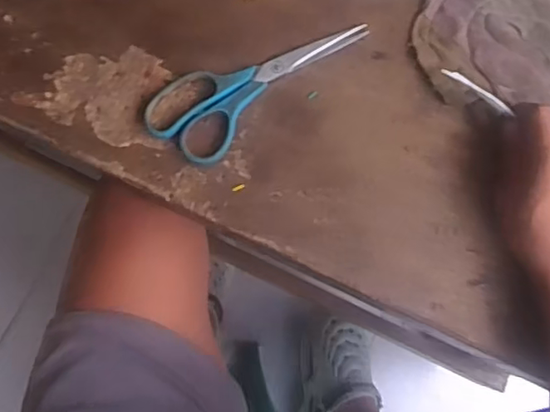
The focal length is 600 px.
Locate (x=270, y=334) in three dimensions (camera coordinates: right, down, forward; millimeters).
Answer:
(-8, 222, 1077)

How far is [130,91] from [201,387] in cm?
28.5

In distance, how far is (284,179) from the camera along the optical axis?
49.1 cm

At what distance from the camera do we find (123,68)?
0.506 metres

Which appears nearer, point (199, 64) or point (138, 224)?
point (199, 64)

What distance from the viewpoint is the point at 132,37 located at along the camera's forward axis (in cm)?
51.1

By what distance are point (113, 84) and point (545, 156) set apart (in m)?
0.351

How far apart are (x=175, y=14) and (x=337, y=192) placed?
8.32 inches

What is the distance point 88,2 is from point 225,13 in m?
0.124

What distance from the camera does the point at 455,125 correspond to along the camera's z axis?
501 millimetres

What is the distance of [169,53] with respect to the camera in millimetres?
506

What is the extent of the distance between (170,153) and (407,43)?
22.6cm

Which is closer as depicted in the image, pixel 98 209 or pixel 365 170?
pixel 365 170

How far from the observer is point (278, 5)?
1.705 feet

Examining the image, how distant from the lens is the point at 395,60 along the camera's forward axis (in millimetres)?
509

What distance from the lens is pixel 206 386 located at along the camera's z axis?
590mm

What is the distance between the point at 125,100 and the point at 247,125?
0.349 feet

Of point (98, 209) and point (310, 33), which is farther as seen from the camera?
point (98, 209)

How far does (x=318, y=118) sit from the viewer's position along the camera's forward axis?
1.634ft

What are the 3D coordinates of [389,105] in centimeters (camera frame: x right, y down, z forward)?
(9.8, -8.7, 50.4)

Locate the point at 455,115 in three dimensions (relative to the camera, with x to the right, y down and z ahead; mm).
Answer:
(154, -78, 502)
